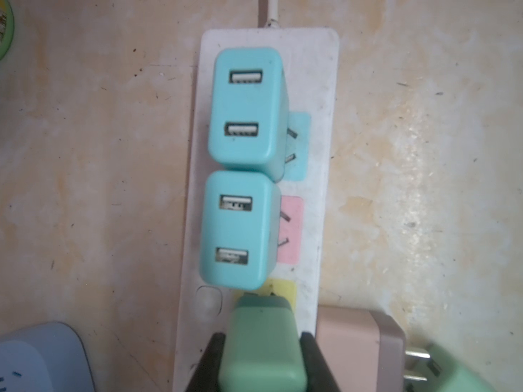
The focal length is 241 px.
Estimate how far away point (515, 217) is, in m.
0.139
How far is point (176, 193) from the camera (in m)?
0.171
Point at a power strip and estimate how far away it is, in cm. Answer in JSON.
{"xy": [318, 92], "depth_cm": 12.7}
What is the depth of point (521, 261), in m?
0.139
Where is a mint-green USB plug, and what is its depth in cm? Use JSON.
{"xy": [261, 369], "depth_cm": 6.7}
